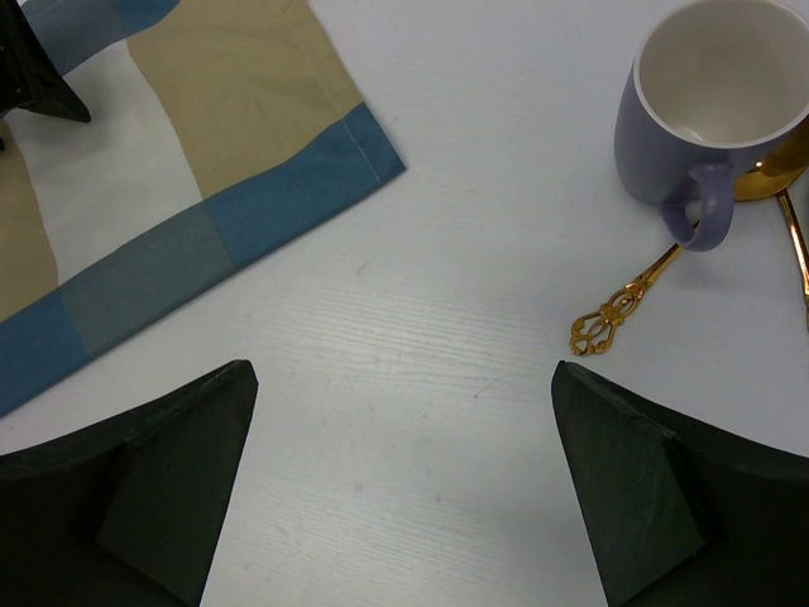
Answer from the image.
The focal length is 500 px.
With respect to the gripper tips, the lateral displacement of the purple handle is 14.8 centimeters right.
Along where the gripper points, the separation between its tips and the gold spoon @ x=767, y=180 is 16.7 centimeters.
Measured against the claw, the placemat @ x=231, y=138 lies left.
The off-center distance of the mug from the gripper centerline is 17.2 centimeters right.
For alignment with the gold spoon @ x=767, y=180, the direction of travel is right.
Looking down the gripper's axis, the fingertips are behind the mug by 18.4 centimeters.
